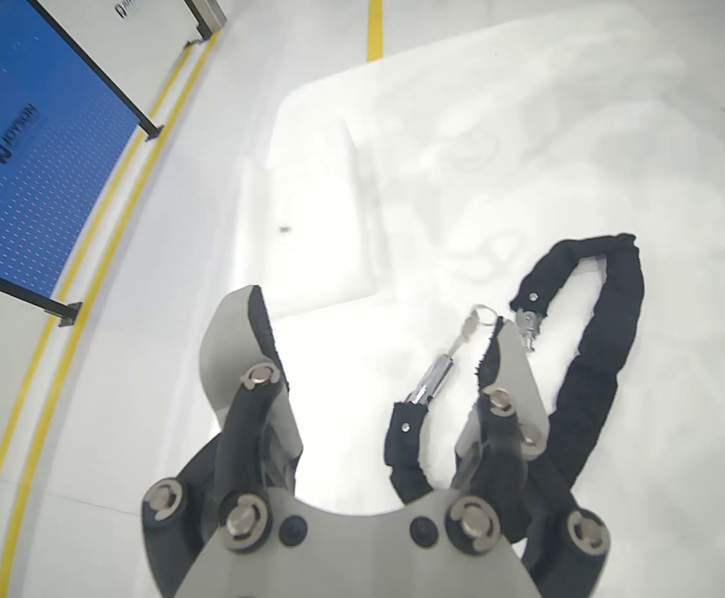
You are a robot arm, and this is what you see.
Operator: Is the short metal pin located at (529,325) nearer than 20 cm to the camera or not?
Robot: No
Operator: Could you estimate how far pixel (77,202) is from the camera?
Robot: About 174.9 cm
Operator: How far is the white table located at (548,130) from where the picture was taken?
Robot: About 36.8 cm
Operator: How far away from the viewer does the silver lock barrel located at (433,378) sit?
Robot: About 27.7 cm
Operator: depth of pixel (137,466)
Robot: About 105.6 cm
